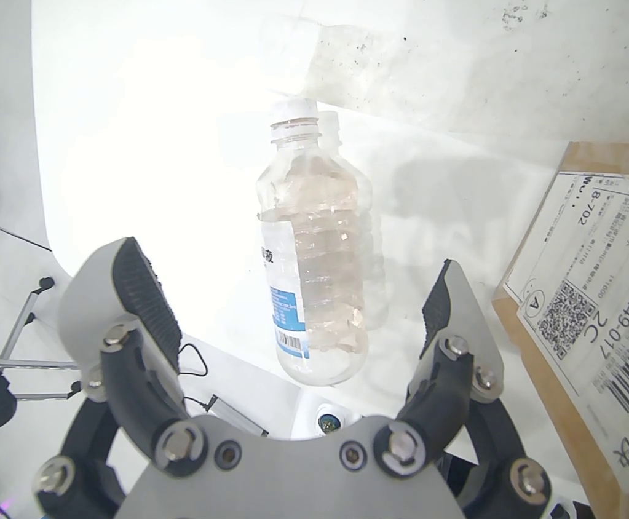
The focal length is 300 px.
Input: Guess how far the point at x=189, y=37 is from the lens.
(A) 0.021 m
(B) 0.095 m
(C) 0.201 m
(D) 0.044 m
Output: (C)
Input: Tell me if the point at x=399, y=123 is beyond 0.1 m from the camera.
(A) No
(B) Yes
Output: (B)
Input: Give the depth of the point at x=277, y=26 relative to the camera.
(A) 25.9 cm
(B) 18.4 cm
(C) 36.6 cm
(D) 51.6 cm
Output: (B)
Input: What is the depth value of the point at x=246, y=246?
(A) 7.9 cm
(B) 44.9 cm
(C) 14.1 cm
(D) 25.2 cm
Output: (D)
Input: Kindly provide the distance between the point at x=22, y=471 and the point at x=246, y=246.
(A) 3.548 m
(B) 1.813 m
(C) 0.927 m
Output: (A)
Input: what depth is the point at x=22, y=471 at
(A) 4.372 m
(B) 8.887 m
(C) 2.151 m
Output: (C)
